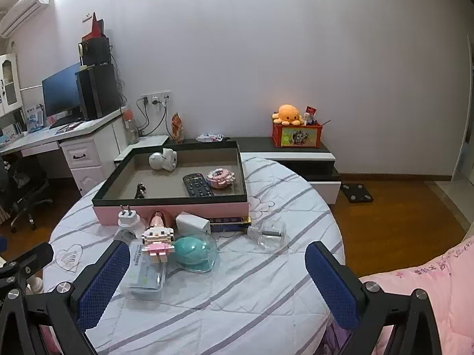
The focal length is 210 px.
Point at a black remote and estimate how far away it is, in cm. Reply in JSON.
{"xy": [196, 184], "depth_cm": 42.7}
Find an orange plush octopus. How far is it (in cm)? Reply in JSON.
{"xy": [288, 116], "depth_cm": 125.2}
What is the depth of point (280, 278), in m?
0.249
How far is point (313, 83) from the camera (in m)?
1.292
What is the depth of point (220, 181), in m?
0.419
